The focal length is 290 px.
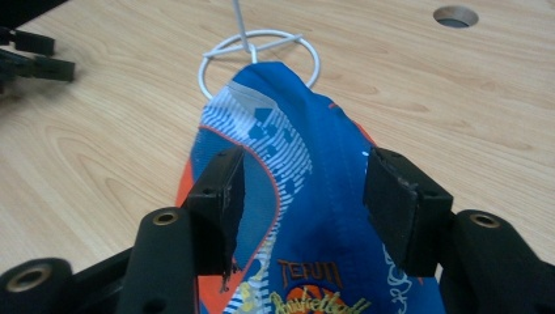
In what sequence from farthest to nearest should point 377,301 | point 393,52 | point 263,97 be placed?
point 393,52
point 263,97
point 377,301

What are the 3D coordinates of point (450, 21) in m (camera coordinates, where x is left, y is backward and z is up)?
(-0.220, -0.358, 0.171)

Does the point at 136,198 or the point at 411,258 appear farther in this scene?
the point at 136,198

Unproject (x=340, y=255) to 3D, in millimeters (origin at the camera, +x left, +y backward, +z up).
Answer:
(-28, -125, -44)

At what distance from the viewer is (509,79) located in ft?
0.925

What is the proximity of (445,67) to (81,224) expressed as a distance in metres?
0.381

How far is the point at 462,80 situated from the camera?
287mm

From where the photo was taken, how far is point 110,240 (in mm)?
227

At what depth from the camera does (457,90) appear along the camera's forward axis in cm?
28.0

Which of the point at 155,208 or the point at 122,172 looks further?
the point at 122,172

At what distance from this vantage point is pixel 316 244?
0.423 ft

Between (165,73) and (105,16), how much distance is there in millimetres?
196

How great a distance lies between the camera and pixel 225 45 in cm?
36.0

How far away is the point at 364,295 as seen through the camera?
0.407 feet

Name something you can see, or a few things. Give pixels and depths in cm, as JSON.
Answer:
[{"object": "blue cap", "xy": [314, 196], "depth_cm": 13.6}]

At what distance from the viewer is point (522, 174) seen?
22.5 cm

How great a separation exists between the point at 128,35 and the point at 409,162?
430 millimetres

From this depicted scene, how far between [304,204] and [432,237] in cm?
7.4
